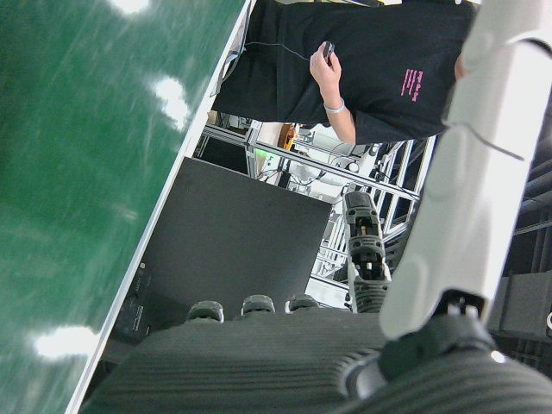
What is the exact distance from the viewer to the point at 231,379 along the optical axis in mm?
73

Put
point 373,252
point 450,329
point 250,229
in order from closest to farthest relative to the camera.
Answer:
point 450,329
point 373,252
point 250,229

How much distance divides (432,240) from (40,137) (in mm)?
107

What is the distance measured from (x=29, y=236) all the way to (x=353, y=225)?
141 mm

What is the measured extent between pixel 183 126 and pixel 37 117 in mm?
153

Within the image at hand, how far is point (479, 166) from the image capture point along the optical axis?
6.9 cm

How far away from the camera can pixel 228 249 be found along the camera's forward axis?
0.570 meters

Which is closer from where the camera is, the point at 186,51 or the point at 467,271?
the point at 467,271

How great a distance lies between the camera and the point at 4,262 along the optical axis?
0.119m

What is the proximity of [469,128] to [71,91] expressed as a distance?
0.361 feet

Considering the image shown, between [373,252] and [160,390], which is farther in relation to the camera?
[373,252]

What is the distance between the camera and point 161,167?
245 millimetres

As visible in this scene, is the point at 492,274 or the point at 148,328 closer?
the point at 492,274

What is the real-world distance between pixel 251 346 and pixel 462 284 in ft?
0.137

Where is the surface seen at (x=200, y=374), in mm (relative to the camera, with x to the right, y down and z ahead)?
(-14, 31, 74)

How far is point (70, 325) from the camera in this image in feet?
0.629

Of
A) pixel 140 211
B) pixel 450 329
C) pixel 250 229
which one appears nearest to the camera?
pixel 450 329

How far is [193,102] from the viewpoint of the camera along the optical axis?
26.3 centimetres

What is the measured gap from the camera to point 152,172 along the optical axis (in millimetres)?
232

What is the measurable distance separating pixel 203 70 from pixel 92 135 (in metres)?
0.134

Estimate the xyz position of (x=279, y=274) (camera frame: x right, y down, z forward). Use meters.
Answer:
(0.003, 0.090, 0.559)

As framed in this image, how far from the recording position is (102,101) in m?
0.141

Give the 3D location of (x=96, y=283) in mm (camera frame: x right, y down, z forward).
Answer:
(-93, 38, 205)
